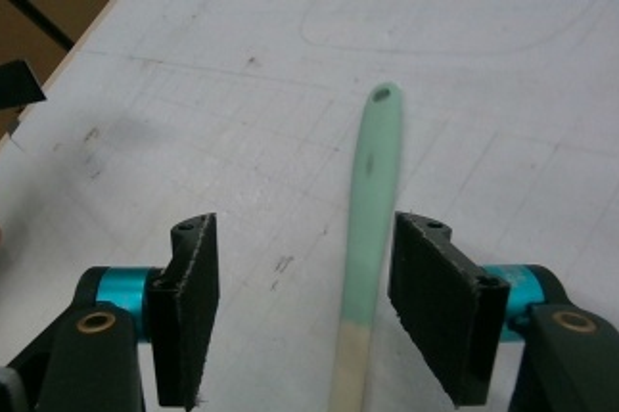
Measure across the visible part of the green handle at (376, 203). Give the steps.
Physical size ~ 1.7 cm
Edges: (350, 201), (394, 206)
Size in pixels = sqrt((394 - 350)**2 + (206 - 201)**2) = 44 px
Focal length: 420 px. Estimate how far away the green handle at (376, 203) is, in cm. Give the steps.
Depth = focal length * physical size / size in pixels = 420 * 1.7 / 44 = 16.2 cm
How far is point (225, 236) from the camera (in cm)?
19.7
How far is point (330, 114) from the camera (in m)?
0.196
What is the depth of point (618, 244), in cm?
11.2
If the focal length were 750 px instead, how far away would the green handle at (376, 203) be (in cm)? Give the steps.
Depth = focal length * physical size / size in pixels = 750 * 1.7 / 44 = 29.0 cm
